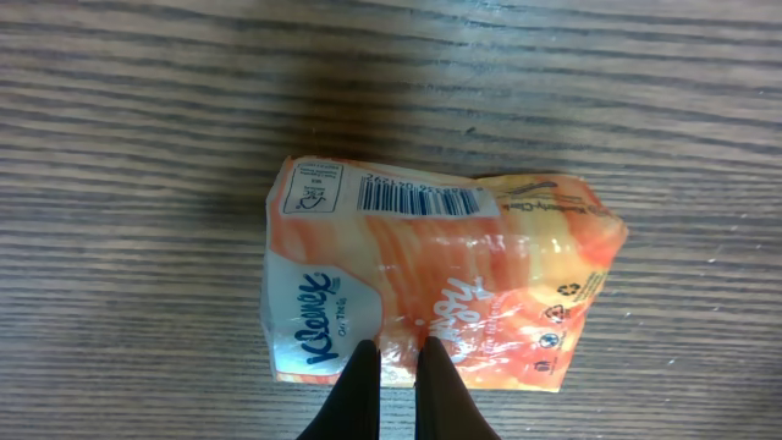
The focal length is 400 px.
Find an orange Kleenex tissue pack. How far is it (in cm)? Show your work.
Pixel: (441, 281)
Endpoints: (264, 267), (600, 289)
Size in the image = √((600 - 264)² + (289 - 267)²) = 337 px
True size ≈ 7.2 cm
Depth = focal length · true size / size in the image = 400 · 7.2 / 337 = 8.5 cm
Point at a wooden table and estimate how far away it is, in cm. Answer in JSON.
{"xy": [122, 122], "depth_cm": 10.0}
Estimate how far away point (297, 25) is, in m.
0.09
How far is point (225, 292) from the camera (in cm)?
11.7
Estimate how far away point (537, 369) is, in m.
0.10
